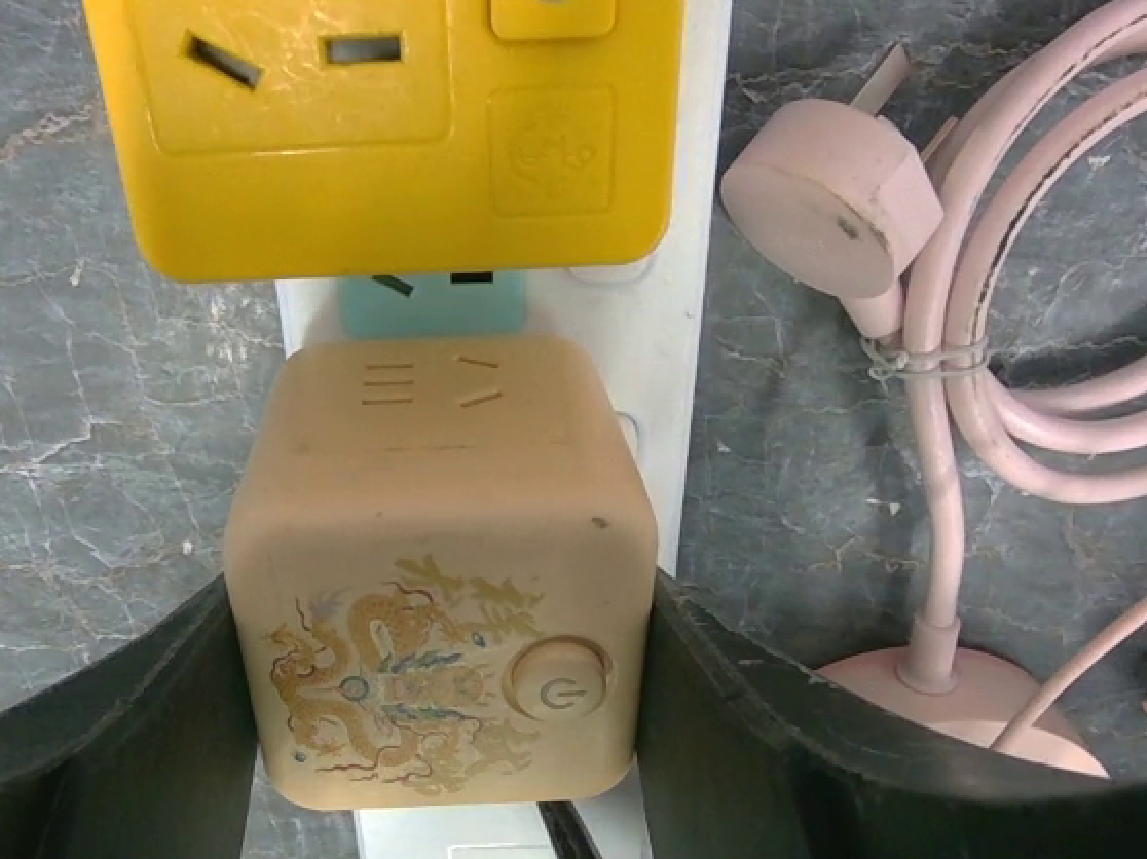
Question: Plotting raw top-origin pixel (x, y) centers on a standard y-up chart, which point sits nearer the chart's bottom, the beige dragon-print cube plug or the white power strip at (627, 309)?
Answer: the white power strip

Question: If a depth map placed the beige dragon-print cube plug at the distance where the white power strip really is, would the mapped distance for the beige dragon-print cube plug be too low or too high?
Answer: too high

Question: To crop the beige dragon-print cube plug out of this picture while leaving the white power strip in, which edge, right or left, should the crop come from?
Answer: left

Question: Of the white power strip and the beige dragon-print cube plug, how many sit further right in the photo than the beige dragon-print cube plug: one or none?
Answer: one

Question: Imagine walking toward the camera from a point far beyond both objects along its line of sight. Which would you reach second, the white power strip or the beige dragon-print cube plug?
Answer: the beige dragon-print cube plug

